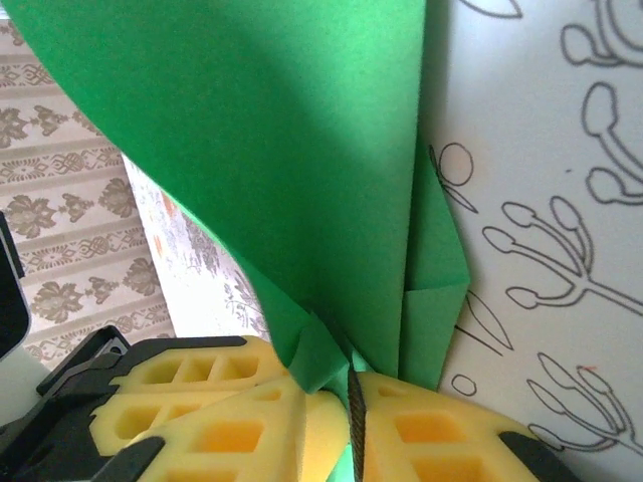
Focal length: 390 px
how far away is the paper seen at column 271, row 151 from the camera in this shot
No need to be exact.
0.07 m

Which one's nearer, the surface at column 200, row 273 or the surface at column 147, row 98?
the surface at column 147, row 98

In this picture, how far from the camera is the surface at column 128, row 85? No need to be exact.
0.07 m

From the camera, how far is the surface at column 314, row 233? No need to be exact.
0.08 m

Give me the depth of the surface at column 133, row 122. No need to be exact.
0.07 m

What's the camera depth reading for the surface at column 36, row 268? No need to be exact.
0.61 m

